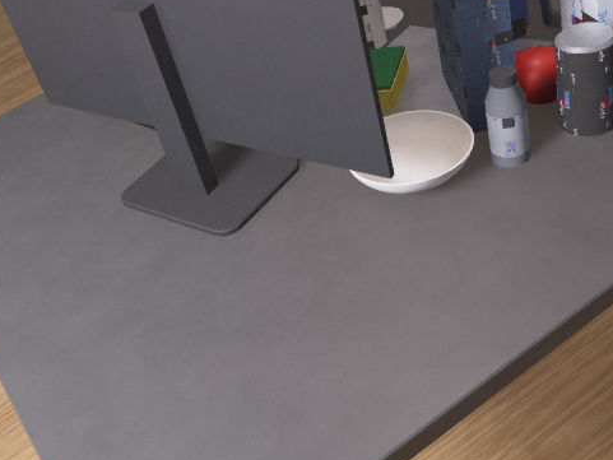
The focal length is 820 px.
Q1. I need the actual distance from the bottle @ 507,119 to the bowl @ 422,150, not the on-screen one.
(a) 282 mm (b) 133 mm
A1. b

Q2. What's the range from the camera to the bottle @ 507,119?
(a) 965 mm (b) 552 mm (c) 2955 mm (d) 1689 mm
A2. a

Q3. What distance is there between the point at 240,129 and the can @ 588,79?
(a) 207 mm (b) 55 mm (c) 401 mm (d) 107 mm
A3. c

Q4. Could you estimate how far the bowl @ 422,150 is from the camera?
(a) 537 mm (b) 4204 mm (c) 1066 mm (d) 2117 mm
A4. c

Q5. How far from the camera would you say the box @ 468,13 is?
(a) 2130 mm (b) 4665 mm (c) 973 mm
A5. c

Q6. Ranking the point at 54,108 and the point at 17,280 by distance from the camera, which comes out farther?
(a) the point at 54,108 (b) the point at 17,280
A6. a

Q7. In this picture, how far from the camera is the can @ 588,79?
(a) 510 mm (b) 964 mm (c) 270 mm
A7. b

